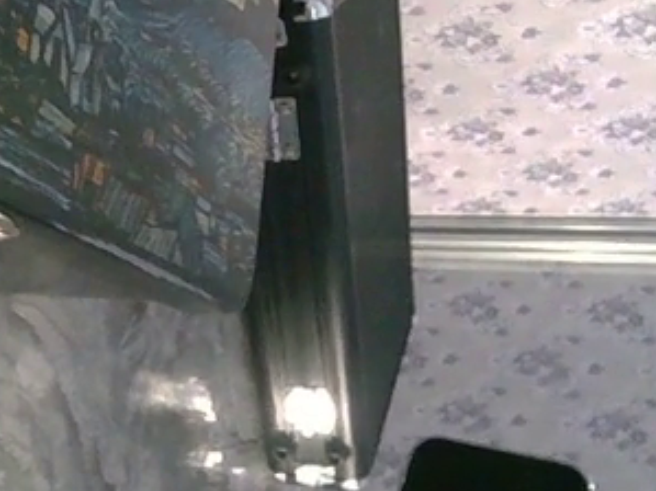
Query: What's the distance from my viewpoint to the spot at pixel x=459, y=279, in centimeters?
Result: 91.3 cm.
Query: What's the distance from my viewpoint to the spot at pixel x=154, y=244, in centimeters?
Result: 18.2 cm.
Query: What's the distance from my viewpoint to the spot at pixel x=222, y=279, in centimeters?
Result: 22.2 cm.
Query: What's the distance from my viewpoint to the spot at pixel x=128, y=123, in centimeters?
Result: 16.9 cm.
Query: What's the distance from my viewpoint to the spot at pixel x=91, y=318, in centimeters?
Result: 32.5 cm.
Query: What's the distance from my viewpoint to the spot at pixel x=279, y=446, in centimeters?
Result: 51.8 cm.
